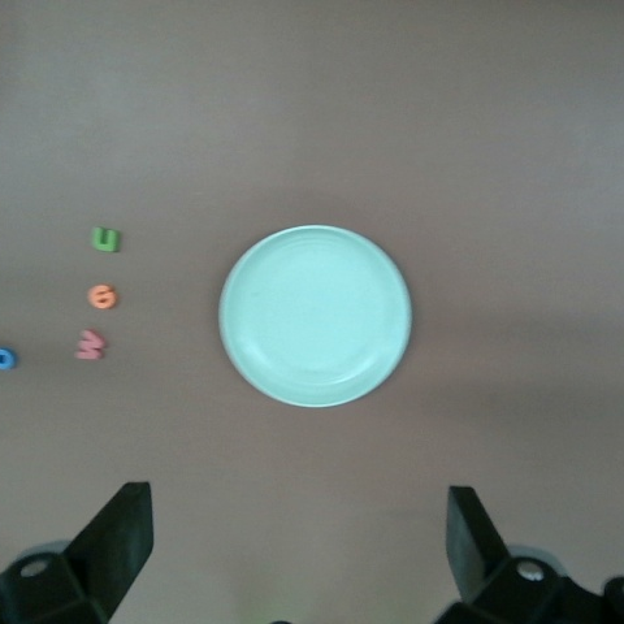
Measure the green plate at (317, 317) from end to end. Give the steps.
Real size ≈ 20.4 cm
Opposite edges: (219, 316), (411, 316)
Size in pixels = 411 - 219 = 192 px
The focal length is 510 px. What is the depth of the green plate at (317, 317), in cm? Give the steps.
Distance = focal length · real size / size in pixels = 510 · 20.4 / 192 = 54.2 cm
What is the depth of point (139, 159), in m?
0.524
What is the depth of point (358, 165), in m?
0.522
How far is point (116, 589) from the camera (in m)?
0.124
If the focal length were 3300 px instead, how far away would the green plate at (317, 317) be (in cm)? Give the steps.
Distance = focal length · real size / size in pixels = 3300 · 20.4 / 192 = 350.6 cm
